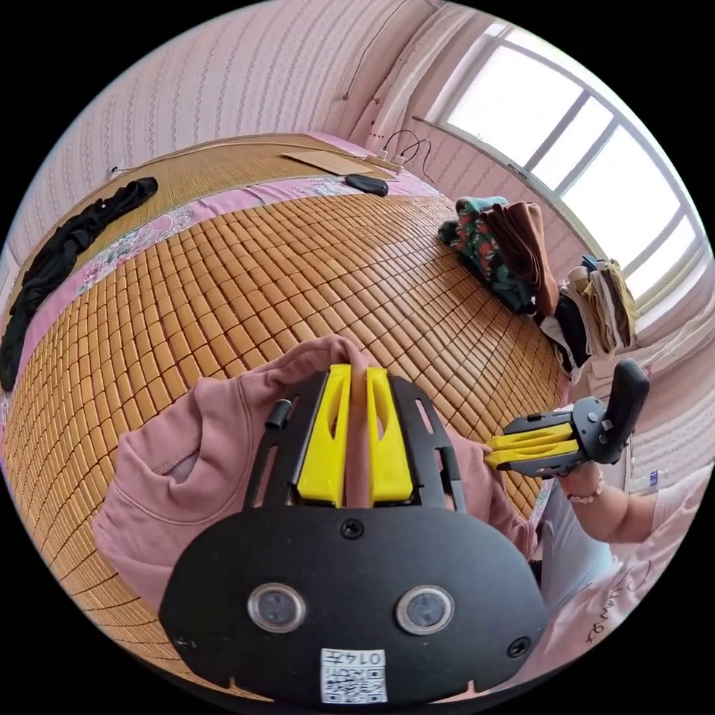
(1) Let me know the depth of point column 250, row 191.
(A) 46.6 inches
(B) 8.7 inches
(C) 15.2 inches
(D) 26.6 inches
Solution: (C)
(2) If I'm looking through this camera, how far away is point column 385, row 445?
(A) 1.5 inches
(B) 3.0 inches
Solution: (B)
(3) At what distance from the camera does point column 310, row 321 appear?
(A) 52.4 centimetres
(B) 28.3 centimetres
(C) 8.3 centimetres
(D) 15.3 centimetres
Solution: (B)
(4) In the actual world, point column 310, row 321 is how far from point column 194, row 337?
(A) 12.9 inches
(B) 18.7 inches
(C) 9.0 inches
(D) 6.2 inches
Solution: (D)
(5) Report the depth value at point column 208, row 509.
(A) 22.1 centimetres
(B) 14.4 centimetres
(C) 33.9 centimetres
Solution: (B)
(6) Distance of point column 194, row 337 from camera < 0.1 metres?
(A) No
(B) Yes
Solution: (A)
